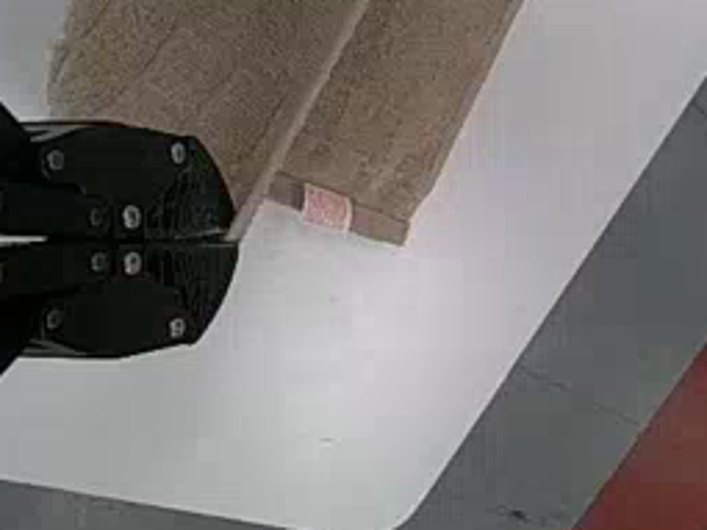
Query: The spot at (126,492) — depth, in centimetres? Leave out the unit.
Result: 36.8
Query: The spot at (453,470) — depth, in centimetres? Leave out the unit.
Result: 164.1
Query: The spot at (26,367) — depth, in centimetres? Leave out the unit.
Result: 32.2
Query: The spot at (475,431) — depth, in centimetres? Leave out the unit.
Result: 161.4
